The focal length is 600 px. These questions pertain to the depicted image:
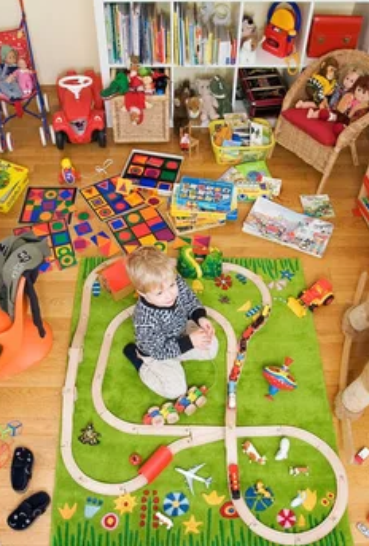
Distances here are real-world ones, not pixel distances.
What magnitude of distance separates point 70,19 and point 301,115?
1714mm

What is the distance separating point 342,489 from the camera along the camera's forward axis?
274 centimetres

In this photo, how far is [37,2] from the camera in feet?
13.5

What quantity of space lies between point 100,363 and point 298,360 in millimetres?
1033

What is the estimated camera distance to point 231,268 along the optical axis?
3563 mm

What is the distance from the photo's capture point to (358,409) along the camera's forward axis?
285 cm

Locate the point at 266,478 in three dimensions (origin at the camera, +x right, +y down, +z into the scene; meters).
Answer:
(0.38, 0.95, 2.76)

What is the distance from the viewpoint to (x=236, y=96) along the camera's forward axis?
14.7ft

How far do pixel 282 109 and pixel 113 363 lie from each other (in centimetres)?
200

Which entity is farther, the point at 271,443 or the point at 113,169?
the point at 113,169

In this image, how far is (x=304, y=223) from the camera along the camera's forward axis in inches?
149

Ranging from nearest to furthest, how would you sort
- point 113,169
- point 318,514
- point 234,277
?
1. point 318,514
2. point 234,277
3. point 113,169

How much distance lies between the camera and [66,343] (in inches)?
127

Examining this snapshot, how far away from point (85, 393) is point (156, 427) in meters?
0.41

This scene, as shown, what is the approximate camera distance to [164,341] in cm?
287

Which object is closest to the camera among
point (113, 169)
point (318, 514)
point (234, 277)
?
point (318, 514)

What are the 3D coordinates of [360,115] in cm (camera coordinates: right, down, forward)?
(106, -94, 376)

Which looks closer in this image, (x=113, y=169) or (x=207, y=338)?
(x=207, y=338)

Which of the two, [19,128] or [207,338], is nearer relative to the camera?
[207,338]

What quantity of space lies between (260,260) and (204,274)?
363 mm

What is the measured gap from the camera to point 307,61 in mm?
4114

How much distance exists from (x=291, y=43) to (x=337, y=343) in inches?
80.4

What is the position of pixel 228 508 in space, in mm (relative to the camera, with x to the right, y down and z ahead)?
(196, 1054, 2645)
